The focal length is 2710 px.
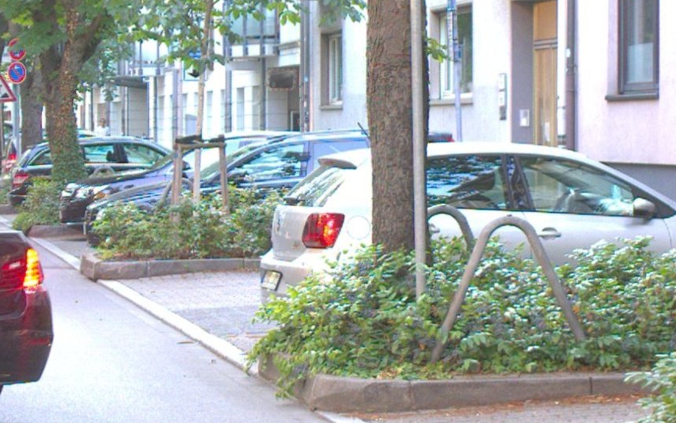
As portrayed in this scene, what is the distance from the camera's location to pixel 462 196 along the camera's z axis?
18804 mm

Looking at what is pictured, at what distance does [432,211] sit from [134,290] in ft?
36.0

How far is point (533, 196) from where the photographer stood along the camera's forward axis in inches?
740

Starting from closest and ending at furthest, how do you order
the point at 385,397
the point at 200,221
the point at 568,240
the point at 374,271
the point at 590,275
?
1. the point at 385,397
2. the point at 374,271
3. the point at 590,275
4. the point at 568,240
5. the point at 200,221

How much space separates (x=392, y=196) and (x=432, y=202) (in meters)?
2.08

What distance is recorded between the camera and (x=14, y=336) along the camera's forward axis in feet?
43.8

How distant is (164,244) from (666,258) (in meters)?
13.1

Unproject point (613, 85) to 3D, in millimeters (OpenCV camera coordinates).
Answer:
(3467, -1573, 34511)

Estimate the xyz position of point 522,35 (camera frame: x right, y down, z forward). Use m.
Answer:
(2.69, -2.55, 39.81)

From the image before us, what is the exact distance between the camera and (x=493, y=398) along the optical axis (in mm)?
15116

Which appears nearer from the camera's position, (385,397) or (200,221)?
(385,397)

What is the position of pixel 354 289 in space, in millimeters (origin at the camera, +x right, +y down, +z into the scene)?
(99, 465, 16375)

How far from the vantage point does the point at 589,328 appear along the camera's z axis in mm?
16076

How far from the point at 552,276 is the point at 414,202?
199 cm

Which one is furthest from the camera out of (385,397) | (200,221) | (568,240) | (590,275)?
(200,221)

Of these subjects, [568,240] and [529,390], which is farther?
[568,240]

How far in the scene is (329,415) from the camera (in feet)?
50.2

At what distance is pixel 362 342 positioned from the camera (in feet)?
52.1

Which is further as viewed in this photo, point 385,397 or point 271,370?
point 271,370

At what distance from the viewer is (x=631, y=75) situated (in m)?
33.7

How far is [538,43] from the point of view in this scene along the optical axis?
3897cm

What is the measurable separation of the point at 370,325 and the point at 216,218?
13.4 m

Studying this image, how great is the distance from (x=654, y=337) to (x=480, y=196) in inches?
125
